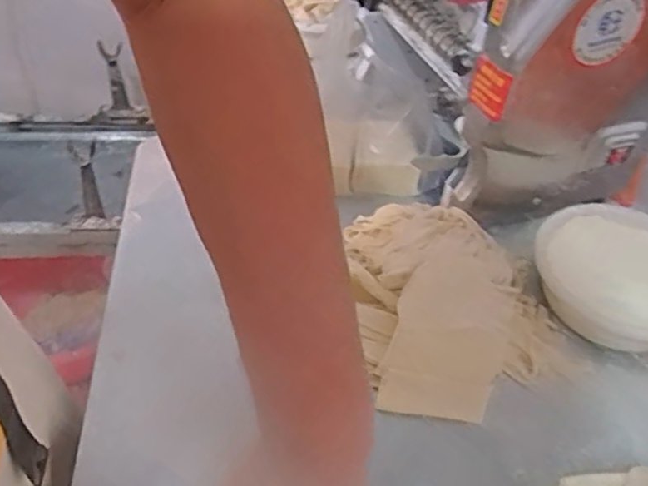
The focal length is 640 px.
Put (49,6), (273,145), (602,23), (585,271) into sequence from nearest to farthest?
(273,145) < (602,23) < (585,271) < (49,6)

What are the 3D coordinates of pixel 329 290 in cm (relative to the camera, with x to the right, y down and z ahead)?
(0.3, 2.1, 28.9)

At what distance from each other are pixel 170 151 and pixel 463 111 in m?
0.391

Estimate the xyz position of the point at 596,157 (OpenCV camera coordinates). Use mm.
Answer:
(311, -97, 721)

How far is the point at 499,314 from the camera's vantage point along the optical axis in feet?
2.088

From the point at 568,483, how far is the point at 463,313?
0.170m

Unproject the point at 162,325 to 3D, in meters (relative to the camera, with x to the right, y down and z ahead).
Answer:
(-0.164, 0.084, 0.652)

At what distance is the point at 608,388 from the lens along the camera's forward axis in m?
0.639

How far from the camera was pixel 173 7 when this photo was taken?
0.995 feet

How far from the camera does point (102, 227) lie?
3.482ft

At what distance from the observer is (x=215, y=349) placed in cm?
63.2

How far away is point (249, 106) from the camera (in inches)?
11.73

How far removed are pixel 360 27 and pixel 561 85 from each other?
1.111 ft

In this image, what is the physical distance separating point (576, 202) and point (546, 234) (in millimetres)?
80

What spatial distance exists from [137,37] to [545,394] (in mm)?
503

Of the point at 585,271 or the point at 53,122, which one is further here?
the point at 53,122

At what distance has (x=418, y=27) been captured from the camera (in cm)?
75.5

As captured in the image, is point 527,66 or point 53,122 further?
point 53,122

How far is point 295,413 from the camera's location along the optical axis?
0.286m

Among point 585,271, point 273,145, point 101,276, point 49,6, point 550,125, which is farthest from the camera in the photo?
point 101,276

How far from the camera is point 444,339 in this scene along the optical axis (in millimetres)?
601

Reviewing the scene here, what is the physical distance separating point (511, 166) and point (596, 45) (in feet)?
0.517

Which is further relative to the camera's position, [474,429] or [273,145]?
[474,429]
